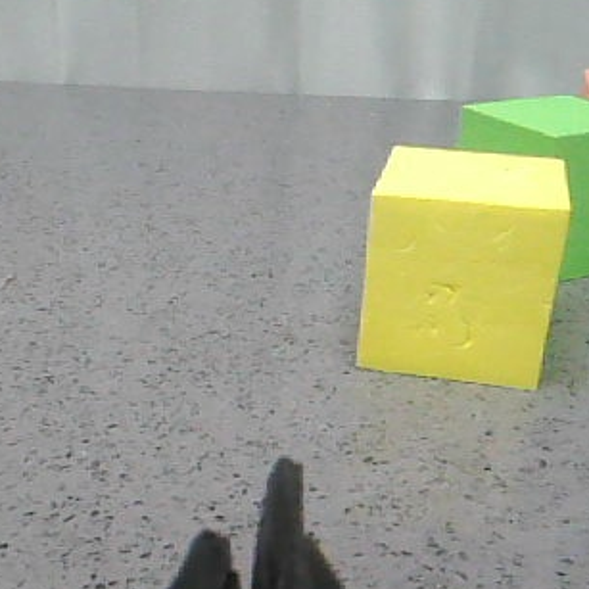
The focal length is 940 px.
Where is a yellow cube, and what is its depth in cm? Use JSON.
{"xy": [469, 225], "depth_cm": 28.8}
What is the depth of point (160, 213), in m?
0.463
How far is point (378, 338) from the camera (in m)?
0.313
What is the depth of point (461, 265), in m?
0.295
